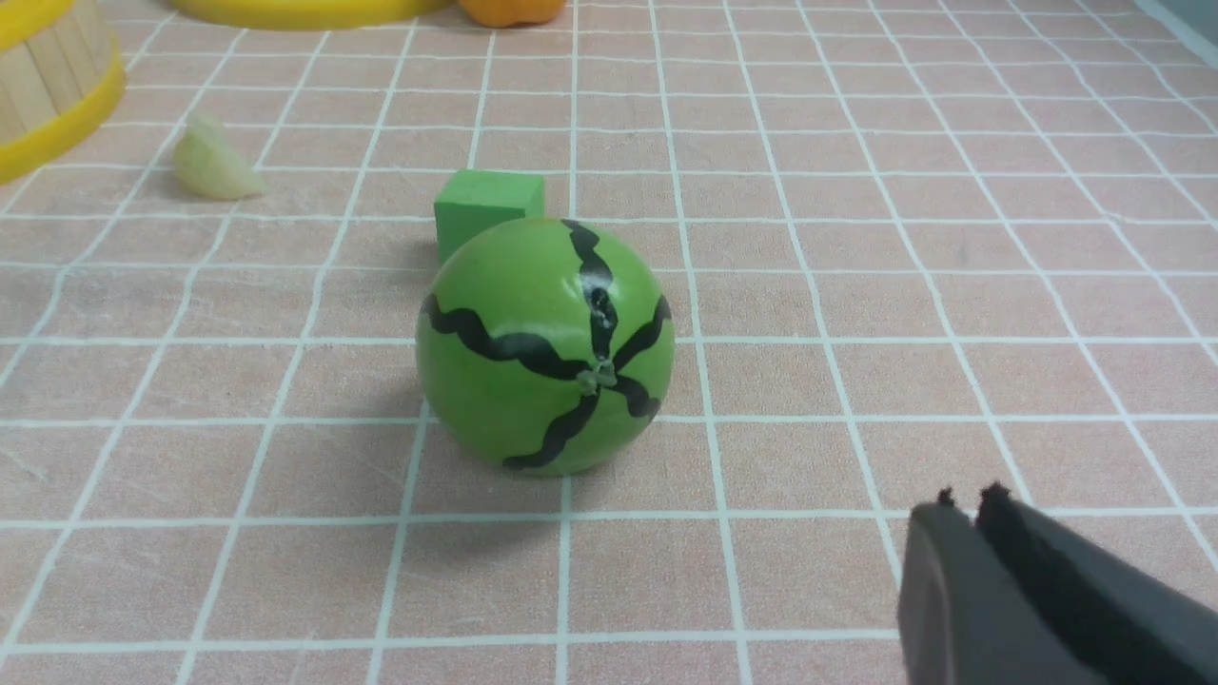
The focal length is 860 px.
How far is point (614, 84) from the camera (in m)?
0.48
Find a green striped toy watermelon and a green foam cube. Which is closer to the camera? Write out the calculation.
Green striped toy watermelon: at (545, 346), depth: about 22.6 cm
Green foam cube: at (486, 205), depth: about 31.8 cm
Depths: 22.6 < 31.8
Closer: green striped toy watermelon
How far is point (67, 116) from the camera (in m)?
0.40
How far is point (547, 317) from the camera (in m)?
0.23
